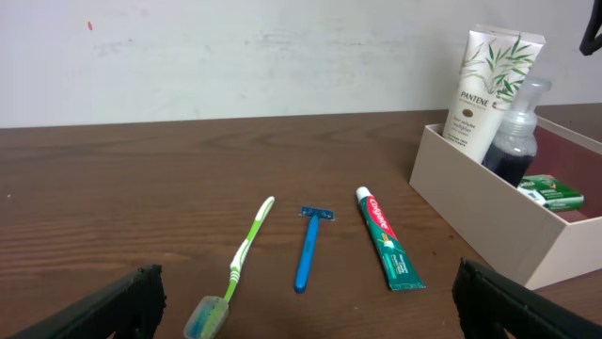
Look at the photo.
TCP approach distance the blue razor at (316, 213):
233 mm
jaw tips to the green toothbrush at (210, 314) forward along the tool axis:
99 mm
Tool tip up/down in camera frame to the green toothbrush at (210, 314):
Down
